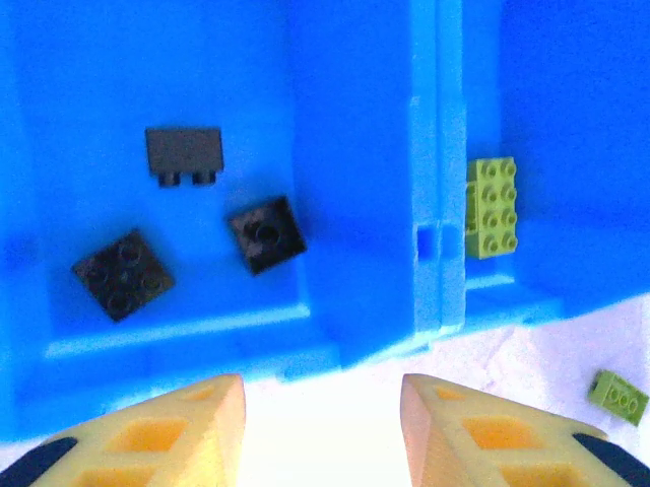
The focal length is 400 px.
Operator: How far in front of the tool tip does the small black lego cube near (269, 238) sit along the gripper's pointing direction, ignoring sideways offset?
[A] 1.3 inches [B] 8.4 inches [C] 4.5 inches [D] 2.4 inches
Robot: C
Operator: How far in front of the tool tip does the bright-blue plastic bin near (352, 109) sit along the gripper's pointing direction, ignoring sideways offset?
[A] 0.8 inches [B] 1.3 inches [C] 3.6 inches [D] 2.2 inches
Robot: C
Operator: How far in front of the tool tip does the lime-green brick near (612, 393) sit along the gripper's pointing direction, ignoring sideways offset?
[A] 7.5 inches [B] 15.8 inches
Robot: A
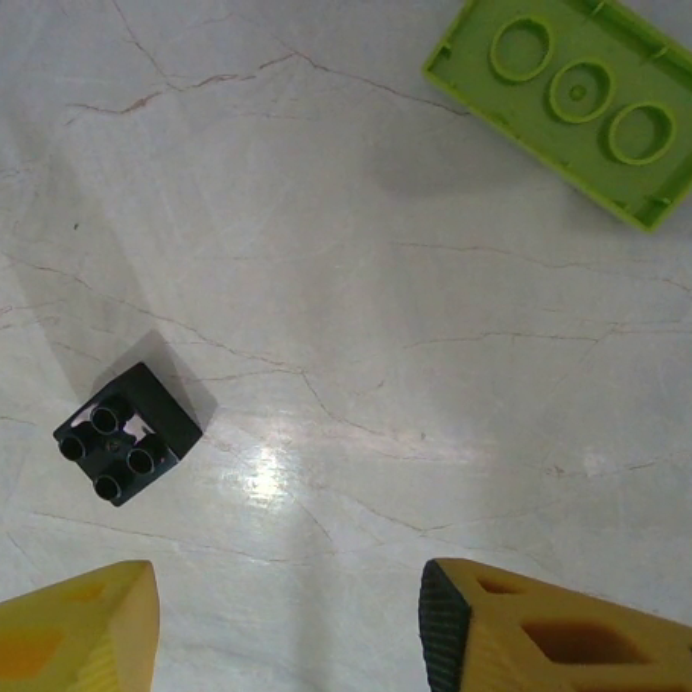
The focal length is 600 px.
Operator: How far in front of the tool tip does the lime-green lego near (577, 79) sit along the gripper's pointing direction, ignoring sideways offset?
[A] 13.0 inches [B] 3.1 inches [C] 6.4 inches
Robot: B
